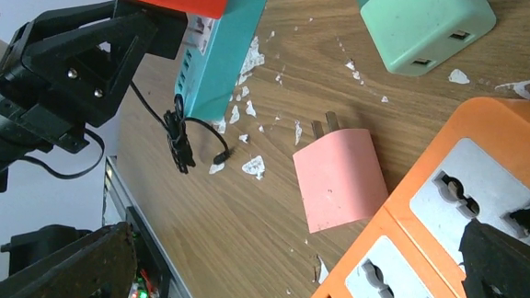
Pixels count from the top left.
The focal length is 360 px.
**Question:** Tell me the along-axis distance from the gripper's tips to the orange power strip seen at (442, 203). [inches]
**Answer:** 0.9 inches

**Question:** Which way is the orange power strip seen at (442, 203), left or right of the gripper jaws?
**Answer:** Right

**Question:** Left or right of the claw is the teal power strip seen at (225, 37)?
**Answer:** Left

